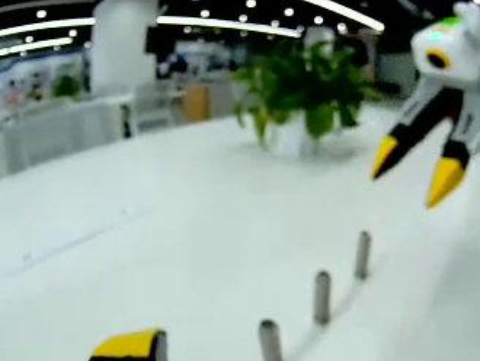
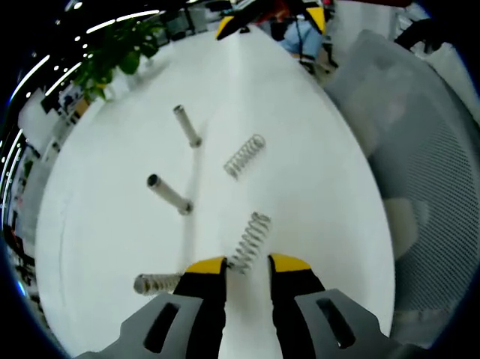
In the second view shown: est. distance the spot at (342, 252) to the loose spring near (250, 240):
3.3 inches
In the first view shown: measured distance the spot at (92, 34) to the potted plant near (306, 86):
216.3 inches
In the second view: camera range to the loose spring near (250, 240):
5.1 inches
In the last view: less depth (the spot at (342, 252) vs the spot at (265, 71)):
the spot at (342, 252)
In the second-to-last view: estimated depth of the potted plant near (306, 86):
27.0 inches
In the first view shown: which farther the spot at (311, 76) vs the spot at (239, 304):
the spot at (311, 76)
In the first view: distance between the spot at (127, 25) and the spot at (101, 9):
25.6 inches
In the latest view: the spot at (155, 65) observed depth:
20.3 inches
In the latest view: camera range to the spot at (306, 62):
26.8 inches
